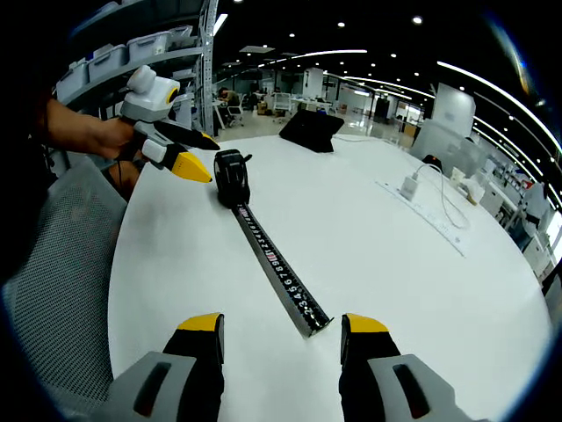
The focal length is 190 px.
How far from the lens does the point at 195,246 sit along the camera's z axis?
235 mm

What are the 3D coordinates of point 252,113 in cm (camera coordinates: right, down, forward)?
(-93.2, -336.4, 487.2)

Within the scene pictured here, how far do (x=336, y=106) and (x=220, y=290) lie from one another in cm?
599.2

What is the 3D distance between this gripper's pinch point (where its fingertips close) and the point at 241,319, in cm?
7.1

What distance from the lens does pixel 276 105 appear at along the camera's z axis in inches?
175.64

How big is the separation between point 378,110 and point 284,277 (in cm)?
630.6

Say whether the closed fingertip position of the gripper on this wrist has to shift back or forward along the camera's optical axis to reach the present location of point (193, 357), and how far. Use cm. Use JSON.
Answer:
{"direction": "back", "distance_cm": 6.9}

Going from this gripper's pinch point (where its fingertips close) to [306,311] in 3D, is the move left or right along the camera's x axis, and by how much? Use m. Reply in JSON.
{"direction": "right", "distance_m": 0.019}

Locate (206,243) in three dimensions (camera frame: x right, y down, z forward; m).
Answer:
(-0.106, 0.025, 0.242)

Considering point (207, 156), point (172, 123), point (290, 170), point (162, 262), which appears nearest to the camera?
point (162, 262)

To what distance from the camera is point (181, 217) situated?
279mm

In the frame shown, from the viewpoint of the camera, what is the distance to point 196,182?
370 mm

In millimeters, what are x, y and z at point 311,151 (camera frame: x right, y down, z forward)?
(89, -233, 556)

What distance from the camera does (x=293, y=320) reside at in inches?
6.72

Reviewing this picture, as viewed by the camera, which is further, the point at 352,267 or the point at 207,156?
the point at 207,156

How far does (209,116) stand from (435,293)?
1181mm

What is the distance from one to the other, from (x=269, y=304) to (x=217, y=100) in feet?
14.34

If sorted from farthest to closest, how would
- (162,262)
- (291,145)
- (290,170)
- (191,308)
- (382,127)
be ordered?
(382,127) → (291,145) → (290,170) → (162,262) → (191,308)

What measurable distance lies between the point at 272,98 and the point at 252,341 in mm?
5748

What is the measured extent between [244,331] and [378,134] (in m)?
5.29

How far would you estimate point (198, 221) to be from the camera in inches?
10.73

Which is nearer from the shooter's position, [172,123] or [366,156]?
[172,123]

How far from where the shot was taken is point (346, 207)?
1.080 ft

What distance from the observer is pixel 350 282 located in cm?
20.9

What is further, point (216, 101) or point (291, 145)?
point (216, 101)

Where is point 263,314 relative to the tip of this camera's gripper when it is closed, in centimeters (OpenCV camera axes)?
(-2.4, 3.0, 4.9)

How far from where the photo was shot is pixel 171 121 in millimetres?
236
